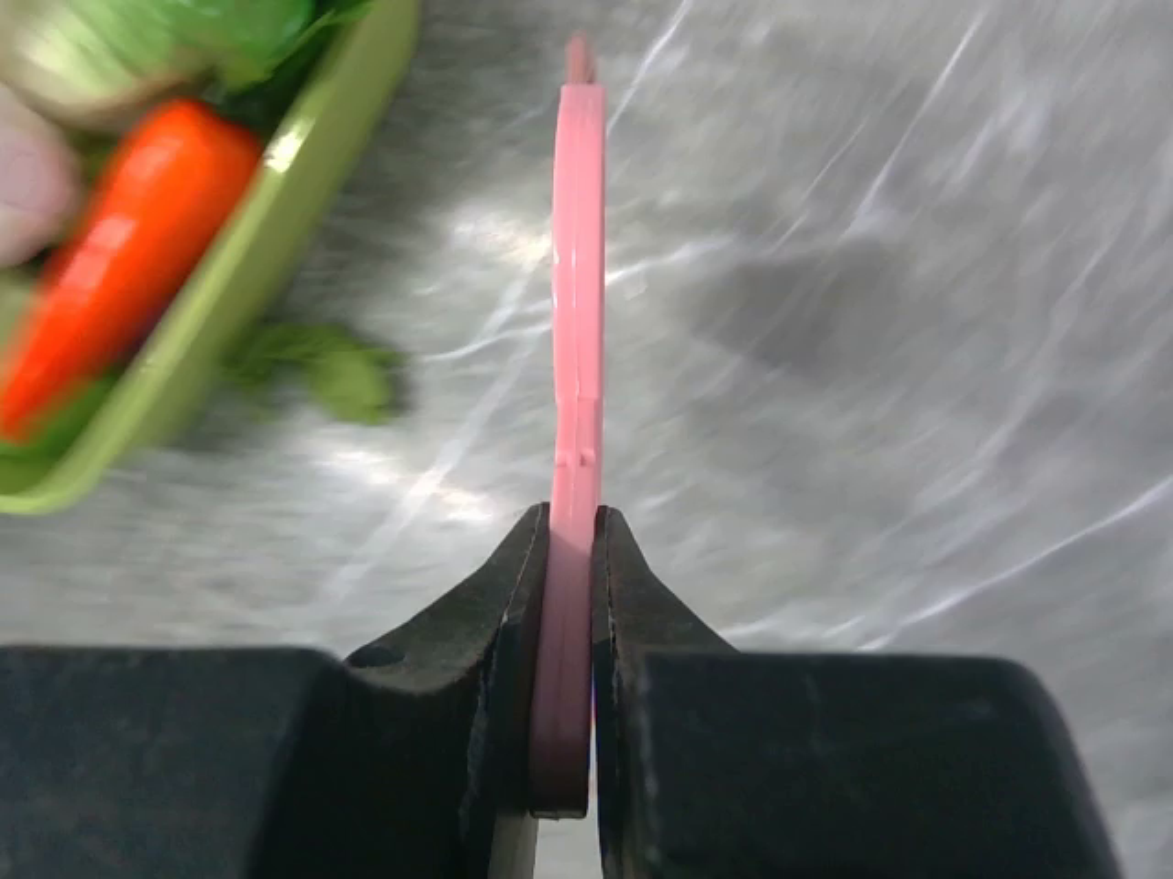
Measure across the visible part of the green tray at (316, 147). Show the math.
Real size ≈ 28.5 cm
Edge pixels: (36, 513), (416, 41)
Apparent size = √((416 − 36)² + (513 − 41)²) = 606 px
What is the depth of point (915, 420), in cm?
32.0
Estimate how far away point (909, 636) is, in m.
0.333
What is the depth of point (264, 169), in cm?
28.3
